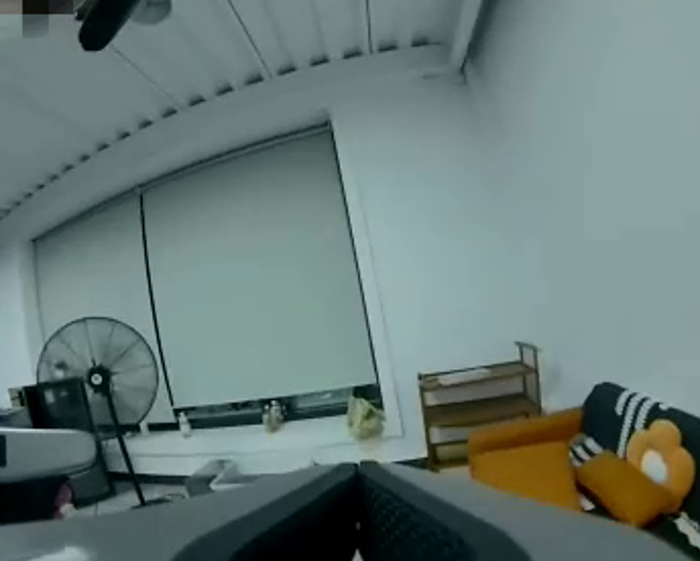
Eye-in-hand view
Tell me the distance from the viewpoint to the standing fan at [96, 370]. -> 1.60 meters
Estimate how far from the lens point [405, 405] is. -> 1.87 meters
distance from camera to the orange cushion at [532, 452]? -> 1.00 meters
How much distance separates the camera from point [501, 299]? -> 1.85 meters
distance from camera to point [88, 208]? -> 2.45 meters
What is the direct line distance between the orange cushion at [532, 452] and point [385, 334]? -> 1.09 meters
